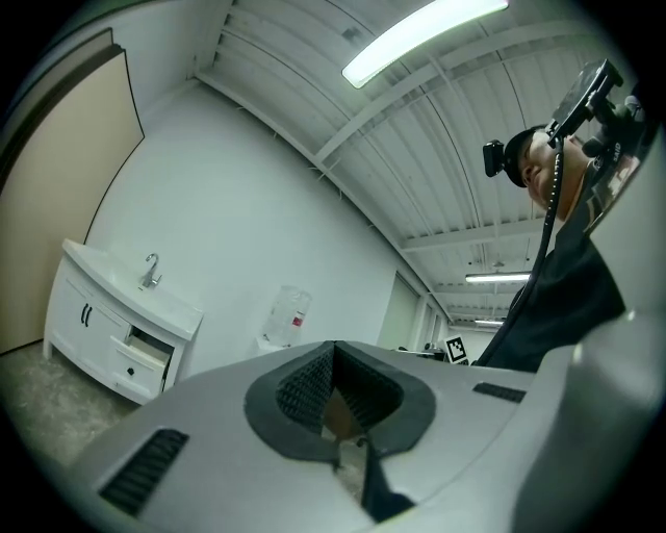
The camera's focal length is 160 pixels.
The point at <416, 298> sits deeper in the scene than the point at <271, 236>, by 2.23 m.
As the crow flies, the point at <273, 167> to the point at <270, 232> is 0.76 m.
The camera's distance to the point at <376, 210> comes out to 2.19 m.
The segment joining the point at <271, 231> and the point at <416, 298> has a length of 3.72 m.
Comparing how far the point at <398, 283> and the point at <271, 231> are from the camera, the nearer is the point at <271, 231>.
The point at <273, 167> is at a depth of 1.49 m.
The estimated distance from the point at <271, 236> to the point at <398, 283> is 2.63 m.
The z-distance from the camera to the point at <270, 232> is 1.46 m.
